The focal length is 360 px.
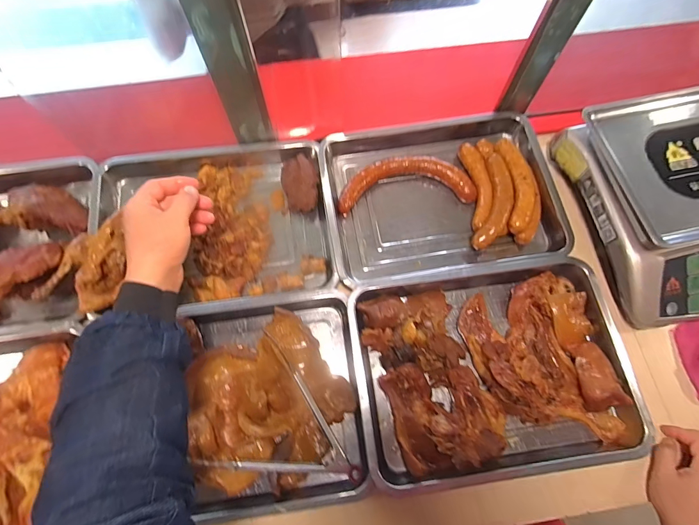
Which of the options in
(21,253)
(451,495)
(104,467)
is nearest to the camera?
(104,467)

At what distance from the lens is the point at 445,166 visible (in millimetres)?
631

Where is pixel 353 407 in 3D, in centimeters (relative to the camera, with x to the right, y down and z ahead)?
(0.6, 20.6, 51.6)

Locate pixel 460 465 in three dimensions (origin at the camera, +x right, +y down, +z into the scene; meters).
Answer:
(0.136, 0.249, 0.445)

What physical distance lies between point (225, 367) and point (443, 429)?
0.316 m

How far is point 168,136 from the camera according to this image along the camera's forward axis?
2.268 feet

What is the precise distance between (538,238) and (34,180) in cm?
88.8

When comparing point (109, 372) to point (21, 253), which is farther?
point (21, 253)

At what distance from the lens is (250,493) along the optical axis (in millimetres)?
488

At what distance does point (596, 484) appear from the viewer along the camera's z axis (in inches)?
19.38

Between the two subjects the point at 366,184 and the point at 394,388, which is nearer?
the point at 394,388

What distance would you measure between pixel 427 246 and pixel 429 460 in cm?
31.8

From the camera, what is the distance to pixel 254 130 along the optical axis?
2.059 feet

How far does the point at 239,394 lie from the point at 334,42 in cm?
224.3

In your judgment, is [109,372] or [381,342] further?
[381,342]

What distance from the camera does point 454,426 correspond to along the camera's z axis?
0.472 metres

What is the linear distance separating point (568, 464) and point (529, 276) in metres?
0.269

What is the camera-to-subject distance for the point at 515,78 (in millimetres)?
605

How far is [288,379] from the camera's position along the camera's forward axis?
1.721ft

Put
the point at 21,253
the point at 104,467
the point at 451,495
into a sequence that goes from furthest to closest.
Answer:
the point at 21,253 > the point at 451,495 > the point at 104,467

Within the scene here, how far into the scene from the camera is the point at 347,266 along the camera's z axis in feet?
1.951

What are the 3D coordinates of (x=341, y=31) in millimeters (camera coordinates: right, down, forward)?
(-47, -1362, 2142)

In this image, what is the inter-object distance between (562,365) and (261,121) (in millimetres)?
603
